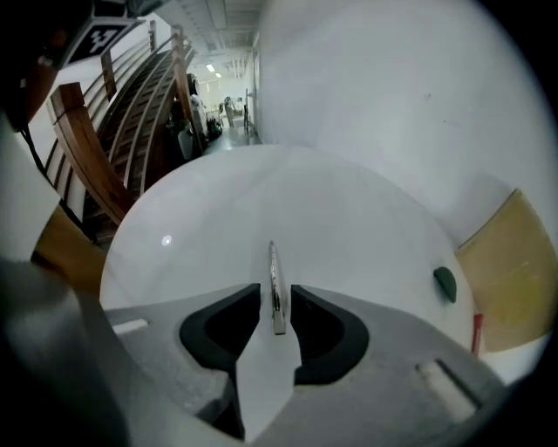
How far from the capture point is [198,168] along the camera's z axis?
27.9cm

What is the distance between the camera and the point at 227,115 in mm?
3314

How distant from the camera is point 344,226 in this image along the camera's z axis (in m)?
0.168

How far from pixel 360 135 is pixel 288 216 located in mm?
408

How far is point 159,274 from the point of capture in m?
0.119

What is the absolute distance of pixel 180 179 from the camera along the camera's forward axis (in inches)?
9.86

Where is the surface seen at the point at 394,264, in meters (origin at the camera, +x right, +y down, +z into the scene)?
(0.147, 0.055, 0.128)

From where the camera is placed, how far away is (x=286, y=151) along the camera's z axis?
32.9 centimetres

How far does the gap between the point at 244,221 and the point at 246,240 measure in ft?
0.099

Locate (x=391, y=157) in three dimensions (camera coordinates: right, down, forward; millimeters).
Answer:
(303, -167, 261)

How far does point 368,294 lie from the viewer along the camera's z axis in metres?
0.109

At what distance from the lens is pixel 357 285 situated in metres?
0.117

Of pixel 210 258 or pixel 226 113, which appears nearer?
pixel 210 258

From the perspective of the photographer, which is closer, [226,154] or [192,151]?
[226,154]

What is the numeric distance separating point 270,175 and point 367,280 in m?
0.227

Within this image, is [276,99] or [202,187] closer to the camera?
[202,187]

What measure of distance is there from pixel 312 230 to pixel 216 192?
0.556ft

